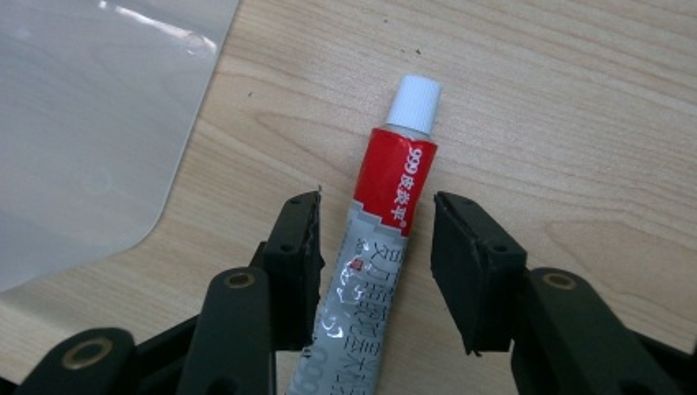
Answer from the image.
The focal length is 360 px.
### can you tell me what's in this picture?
a red and silver tube with a white cap lies on a light wooden surface between two black gripper fingers, with a translucent plastic item at the upper left.

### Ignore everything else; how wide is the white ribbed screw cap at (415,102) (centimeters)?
1.4 cm

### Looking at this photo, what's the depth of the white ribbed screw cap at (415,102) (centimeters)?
11.2 cm

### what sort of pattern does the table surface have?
light wood grain

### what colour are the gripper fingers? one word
black

